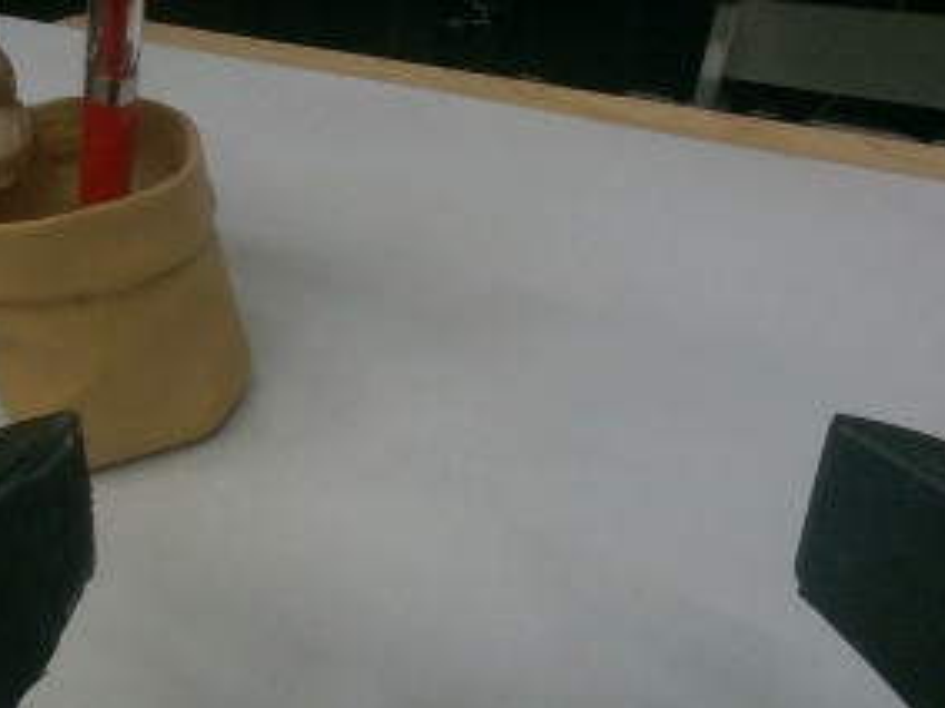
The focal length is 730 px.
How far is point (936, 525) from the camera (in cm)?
7.0
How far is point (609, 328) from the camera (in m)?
0.243
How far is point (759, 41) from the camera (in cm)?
144.1
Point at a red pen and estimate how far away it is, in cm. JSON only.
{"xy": [118, 161], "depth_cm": 17.3}
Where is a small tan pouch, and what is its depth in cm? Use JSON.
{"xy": [91, 292], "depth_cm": 16.1}
